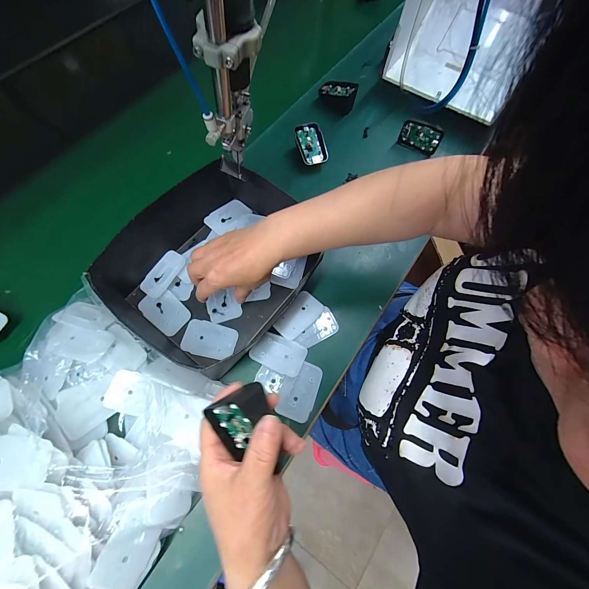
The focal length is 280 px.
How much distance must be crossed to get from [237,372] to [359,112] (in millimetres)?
513

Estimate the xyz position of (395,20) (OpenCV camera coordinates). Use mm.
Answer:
(214, -581, 588)

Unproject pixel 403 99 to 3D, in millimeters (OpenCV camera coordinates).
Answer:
(201, -360, 512)

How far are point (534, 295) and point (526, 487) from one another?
0.132m

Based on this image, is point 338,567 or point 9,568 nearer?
point 9,568

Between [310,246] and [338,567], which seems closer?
[310,246]

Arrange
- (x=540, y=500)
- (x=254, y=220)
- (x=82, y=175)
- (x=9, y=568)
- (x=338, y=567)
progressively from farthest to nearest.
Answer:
(x=338, y=567) > (x=82, y=175) > (x=254, y=220) > (x=9, y=568) > (x=540, y=500)

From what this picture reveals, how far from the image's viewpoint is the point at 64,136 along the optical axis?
2.082 ft

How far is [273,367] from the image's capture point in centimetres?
35.4

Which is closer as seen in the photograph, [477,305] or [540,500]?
[540,500]

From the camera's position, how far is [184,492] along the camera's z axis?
28.2 cm

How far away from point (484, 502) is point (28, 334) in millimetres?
1108

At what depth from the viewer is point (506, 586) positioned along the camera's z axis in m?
0.148

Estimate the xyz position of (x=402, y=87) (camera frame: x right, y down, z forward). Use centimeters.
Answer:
(19.6, -37.6, 50.5)

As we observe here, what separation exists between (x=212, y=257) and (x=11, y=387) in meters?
0.261

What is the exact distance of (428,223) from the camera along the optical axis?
29.0 centimetres

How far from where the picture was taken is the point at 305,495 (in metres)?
0.893

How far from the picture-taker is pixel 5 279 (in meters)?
0.759

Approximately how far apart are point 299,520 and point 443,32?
128.5cm

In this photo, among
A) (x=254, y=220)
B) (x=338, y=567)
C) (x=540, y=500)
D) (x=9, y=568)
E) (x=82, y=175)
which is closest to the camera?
(x=540, y=500)

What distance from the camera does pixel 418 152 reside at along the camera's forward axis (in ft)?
1.635

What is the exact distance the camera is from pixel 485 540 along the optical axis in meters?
0.166

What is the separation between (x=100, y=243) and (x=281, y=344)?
781 mm
